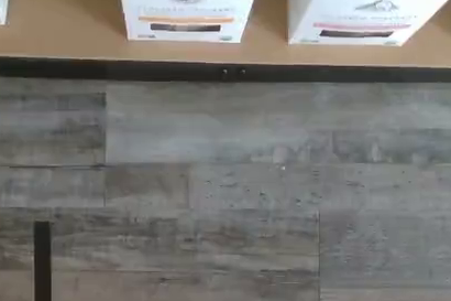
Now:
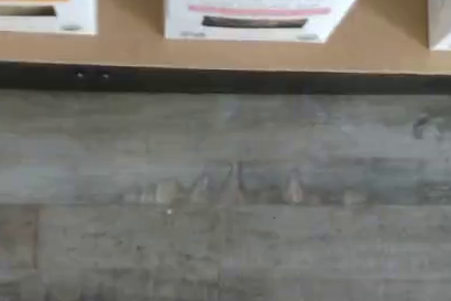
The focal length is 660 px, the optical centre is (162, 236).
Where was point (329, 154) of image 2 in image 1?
[400, 126]
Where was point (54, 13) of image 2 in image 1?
[219, 29]
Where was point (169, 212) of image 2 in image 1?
[283, 168]
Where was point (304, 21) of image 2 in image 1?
[390, 32]
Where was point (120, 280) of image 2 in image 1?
[248, 217]
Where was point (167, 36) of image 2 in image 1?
[290, 43]
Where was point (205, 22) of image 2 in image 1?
[321, 34]
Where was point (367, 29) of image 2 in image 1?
[432, 35]
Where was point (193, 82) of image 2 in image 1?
[301, 74]
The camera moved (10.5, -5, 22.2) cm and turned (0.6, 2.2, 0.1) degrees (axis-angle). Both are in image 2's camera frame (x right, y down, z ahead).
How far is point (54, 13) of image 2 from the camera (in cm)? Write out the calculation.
Match in image 1: (219, 29)
Lens distortion: small
Without the rotation = (219, 29) rotated by (-0.6, -2.2, -0.1) degrees = (193, 37)
Shift in x = 193 − 54 = 139 px
Pixels from centre = 193 − 162 = 31 px
Depth = (focal length × move right − pixels from centre × move ahead) / shift = (660 × 10.5 − 31 × 22.2) / 139 = (6930 − 688.2) / 139 = 6241.8 / 139 = 44.9 cm
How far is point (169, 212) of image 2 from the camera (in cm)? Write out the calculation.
Match in image 1: (283, 168)
Lens distortion: small
Without the rotation = (283, 168) rotated by (-0.6, -2.2, -0.1) degrees = (257, 175)
Shift in x = 257 − 169 = 88 px
Pixels from centre = 257 − 162 = 95 px
Depth = (focal length × move right − pixels from centre × move ahead) / shift = (660 × 10.5 − 95 × 22.2) / 88 = (6930 − 2109) / 88 = 4821 / 88 = 54.8 cm
